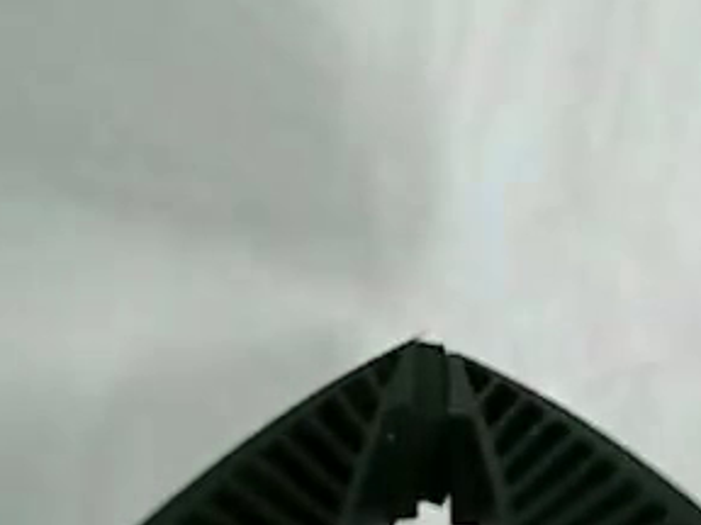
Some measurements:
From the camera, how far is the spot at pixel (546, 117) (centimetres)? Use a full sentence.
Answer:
The camera sees the spot at pixel (546, 117) at a depth of 13.8 cm.
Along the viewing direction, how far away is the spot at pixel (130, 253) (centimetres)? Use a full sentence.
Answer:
In camera coordinates, the spot at pixel (130, 253) has a depth of 15.0 cm.
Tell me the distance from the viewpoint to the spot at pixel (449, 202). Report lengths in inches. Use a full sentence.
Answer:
Measured from the camera, the spot at pixel (449, 202) is 5.7 in away.
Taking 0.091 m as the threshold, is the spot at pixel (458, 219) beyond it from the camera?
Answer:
yes
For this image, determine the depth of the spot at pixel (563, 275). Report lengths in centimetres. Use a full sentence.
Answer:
In camera coordinates, the spot at pixel (563, 275) has a depth of 14.6 cm.
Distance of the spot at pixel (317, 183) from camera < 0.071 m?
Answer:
no
